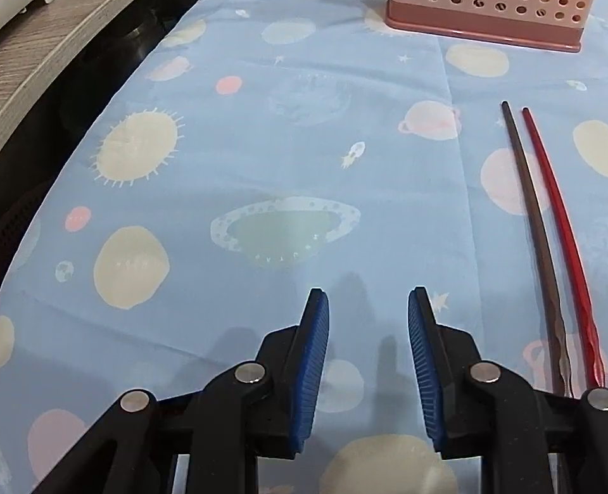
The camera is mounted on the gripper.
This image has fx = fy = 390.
Measured in 3D, the distance from the blue planet-print tablecloth at (303, 166) to the point at (342, 168) is 22 mm.
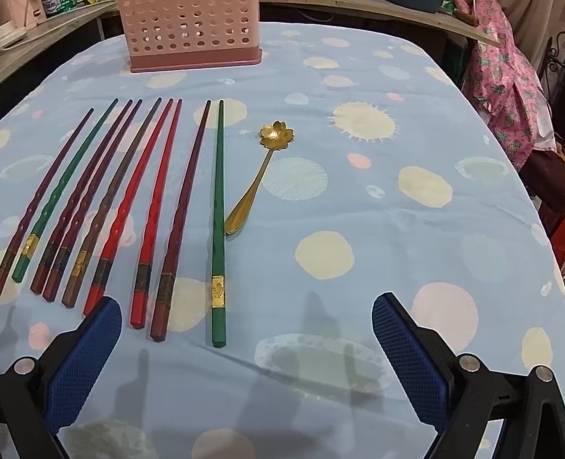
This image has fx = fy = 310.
Measured in 3D, the distance from the point at (154, 279) to the gold flower-bowl spoon at (259, 172) is 109 mm.
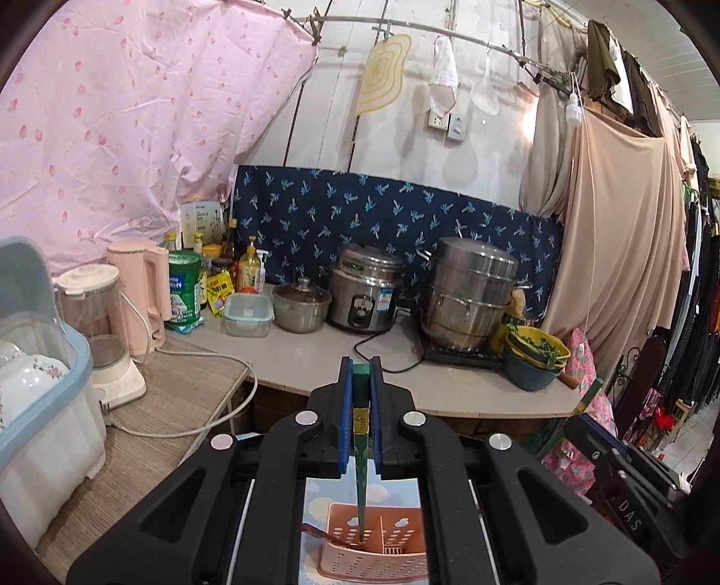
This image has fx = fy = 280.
Measured in 3D, the distance from the steel steamer pot at (473, 293) to the counter at (315, 360) is 473 mm.
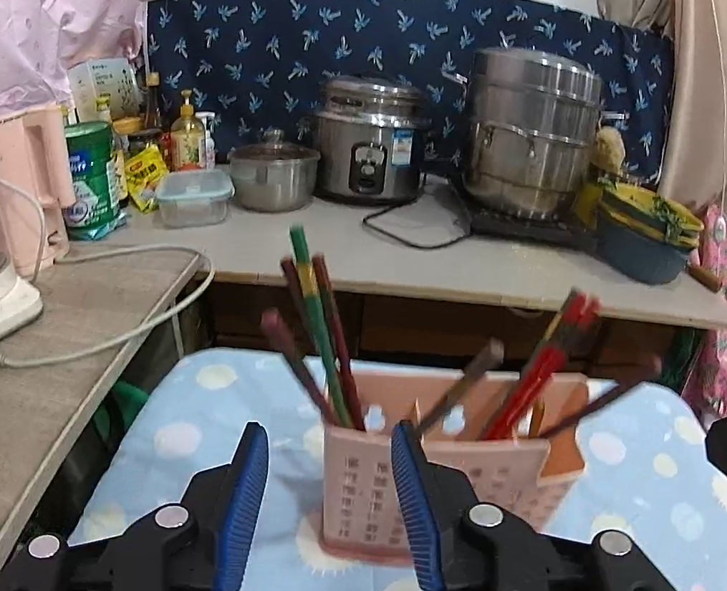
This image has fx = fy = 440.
Measured in 3D, the distance from the small pot at (272, 179) to the steamer pot at (530, 132) is 490 mm.
